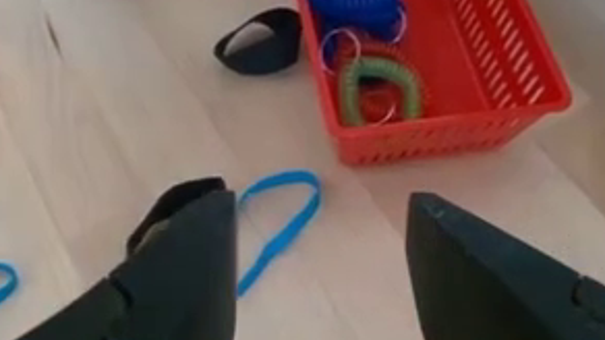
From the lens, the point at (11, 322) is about 12.0 in away.
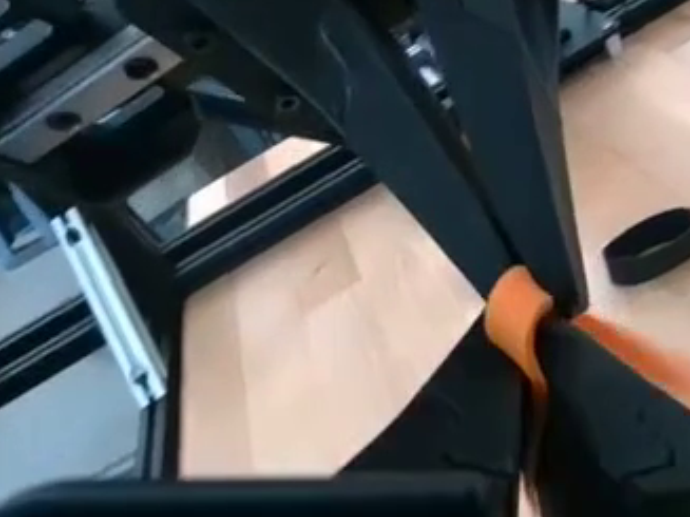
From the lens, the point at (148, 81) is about 5.5 in away.
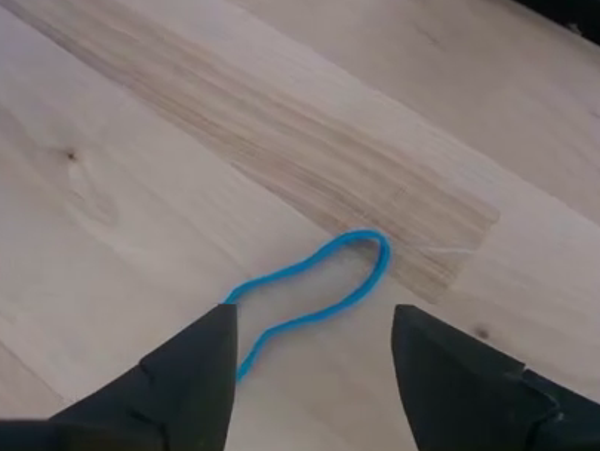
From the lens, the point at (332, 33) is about 6.4 in away.
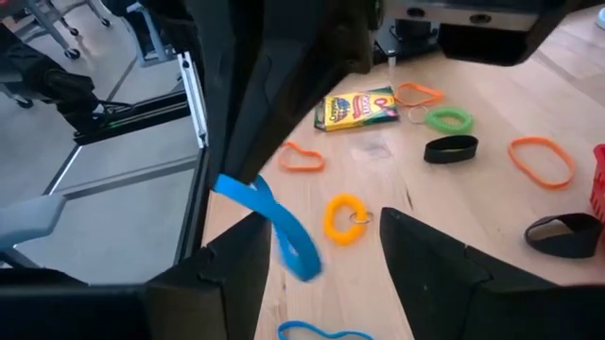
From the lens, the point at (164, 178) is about 71.6 in away.
